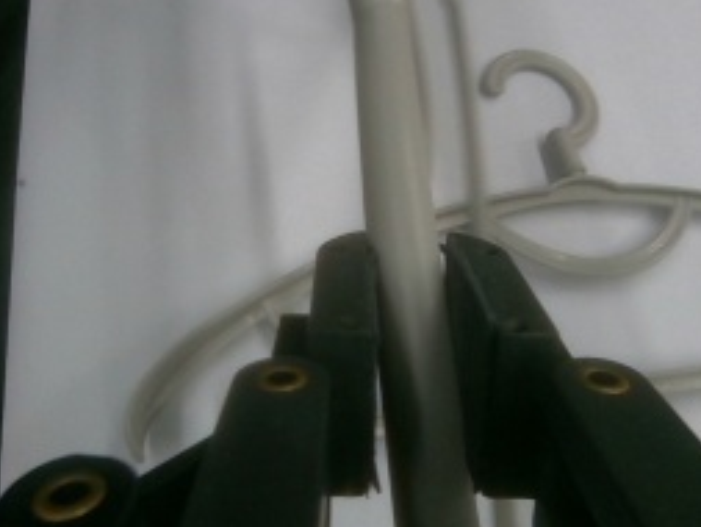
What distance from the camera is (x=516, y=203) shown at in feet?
0.922

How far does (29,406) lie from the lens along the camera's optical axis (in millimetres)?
214

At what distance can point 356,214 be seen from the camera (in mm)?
269

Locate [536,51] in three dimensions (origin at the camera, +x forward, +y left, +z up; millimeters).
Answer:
(325, -102, 116)

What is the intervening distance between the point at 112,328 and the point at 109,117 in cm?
9.4

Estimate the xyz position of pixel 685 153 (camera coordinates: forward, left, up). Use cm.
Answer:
(32.3, -18.2, 5.9)

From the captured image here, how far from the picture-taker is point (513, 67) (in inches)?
12.48

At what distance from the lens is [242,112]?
0.275m

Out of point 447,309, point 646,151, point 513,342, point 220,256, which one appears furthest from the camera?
point 646,151

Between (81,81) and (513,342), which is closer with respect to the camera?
(513,342)

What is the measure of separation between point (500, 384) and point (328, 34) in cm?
26.3

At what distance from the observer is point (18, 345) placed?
220 mm

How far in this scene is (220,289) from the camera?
0.244 metres

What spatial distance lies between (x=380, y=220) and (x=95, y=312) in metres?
0.163

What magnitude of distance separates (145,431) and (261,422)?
0.571ft

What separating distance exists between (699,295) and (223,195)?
0.759 feet

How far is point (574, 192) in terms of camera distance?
0.287m

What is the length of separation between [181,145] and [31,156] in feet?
0.197

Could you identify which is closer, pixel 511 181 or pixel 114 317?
pixel 114 317

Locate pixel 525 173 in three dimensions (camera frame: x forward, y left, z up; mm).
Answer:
(297, -86, 45)

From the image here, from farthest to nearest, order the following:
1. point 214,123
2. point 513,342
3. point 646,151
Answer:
point 646,151
point 214,123
point 513,342

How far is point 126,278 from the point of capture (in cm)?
23.7

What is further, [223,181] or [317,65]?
[317,65]
